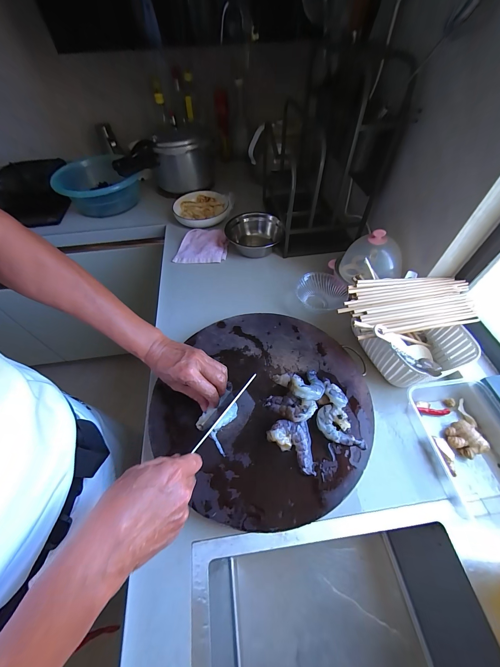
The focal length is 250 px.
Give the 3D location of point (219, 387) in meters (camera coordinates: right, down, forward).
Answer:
(-0.049, 0.086, 0.405)

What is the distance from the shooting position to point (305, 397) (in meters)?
0.416

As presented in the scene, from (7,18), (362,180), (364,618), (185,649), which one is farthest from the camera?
(7,18)

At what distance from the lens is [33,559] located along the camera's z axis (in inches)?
9.99

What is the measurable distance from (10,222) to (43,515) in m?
0.348

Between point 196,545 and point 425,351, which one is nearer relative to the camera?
point 196,545

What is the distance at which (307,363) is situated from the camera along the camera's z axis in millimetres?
488

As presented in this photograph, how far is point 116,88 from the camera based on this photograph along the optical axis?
977 mm

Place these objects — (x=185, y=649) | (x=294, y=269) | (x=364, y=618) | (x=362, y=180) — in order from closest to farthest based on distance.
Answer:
(x=185, y=649)
(x=364, y=618)
(x=362, y=180)
(x=294, y=269)

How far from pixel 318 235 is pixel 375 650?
85.3cm

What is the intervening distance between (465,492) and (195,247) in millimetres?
800

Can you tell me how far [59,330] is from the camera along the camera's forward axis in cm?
136.8

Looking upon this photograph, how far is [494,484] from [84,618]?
556 mm

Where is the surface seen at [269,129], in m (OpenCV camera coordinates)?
(0.058, -0.614, 0.765)

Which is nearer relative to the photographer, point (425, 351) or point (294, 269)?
point (425, 351)

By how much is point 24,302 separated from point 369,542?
5.421ft

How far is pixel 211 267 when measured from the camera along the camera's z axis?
0.735 metres

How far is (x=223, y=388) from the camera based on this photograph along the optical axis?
412mm

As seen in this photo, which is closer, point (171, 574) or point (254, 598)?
point (171, 574)

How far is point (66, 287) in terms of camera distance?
1.189 feet

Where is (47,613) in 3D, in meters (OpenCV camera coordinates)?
(-0.152, 0.211, 0.191)

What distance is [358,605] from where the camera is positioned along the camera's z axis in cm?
47.1

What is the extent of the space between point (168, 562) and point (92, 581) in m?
0.198
